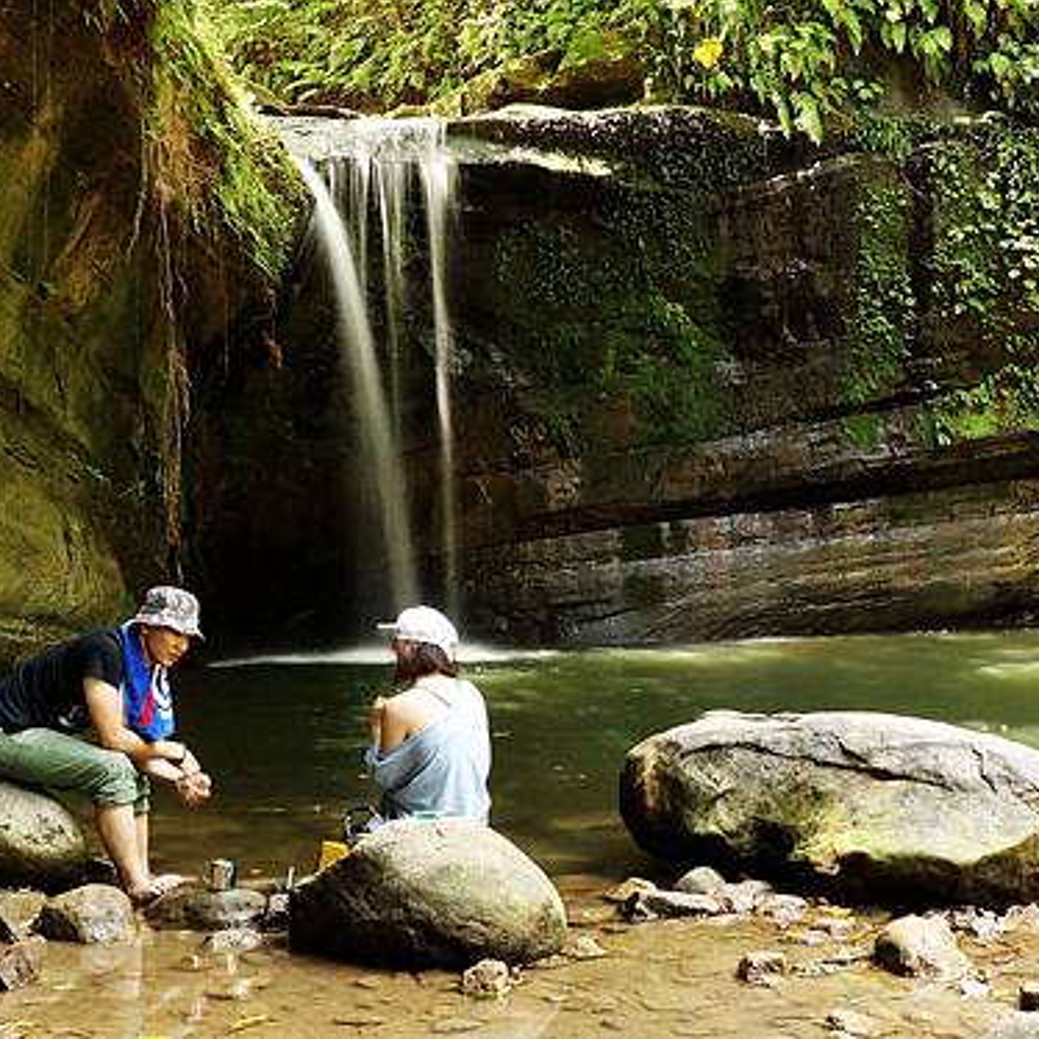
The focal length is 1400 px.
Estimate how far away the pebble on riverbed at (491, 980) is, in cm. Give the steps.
Edges: (460, 978), (515, 978)
True span ≈ 16.2 cm
Apparent span = 515 − 460 = 55 px
Depth = focal length × true span ÷ apparent span = 1400 × 16.2 ÷ 55 = 412.4 cm
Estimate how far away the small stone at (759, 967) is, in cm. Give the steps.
Edges: (737, 966), (789, 969)
True span ≈ 16.0 cm
Apparent span = √((789 − 737)² + (969 − 966)²) = 52 px
Depth = focal length × true span ÷ apparent span = 1400 × 16.0 ÷ 52 = 430.8 cm
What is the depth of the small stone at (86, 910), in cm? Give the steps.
Edges: (38, 918), (136, 918)
True span ≈ 32.8 cm
Apparent span = 136 − 38 = 98 px
Depth = focal length × true span ÷ apparent span = 1400 × 32.8 ÷ 98 = 468.6 cm
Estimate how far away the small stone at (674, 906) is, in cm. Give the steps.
Edges: (623, 906), (725, 906)
True span ≈ 36.1 cm
Apparent span = 725 − 623 = 102 px
Depth = focal length × true span ÷ apparent span = 1400 × 36.1 ÷ 102 = 495.5 cm
